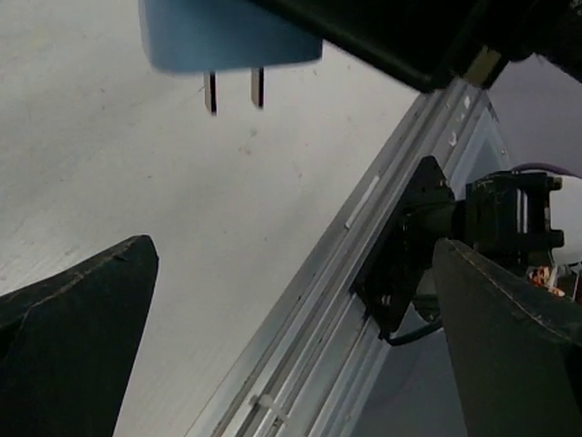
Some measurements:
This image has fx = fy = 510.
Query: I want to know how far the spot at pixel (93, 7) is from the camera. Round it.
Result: 31 centimeters
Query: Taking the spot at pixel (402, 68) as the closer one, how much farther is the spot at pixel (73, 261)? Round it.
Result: 18 centimeters
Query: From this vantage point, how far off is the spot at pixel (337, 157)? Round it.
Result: 46 centimeters
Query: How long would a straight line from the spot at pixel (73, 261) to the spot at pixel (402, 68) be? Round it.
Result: 24 centimeters
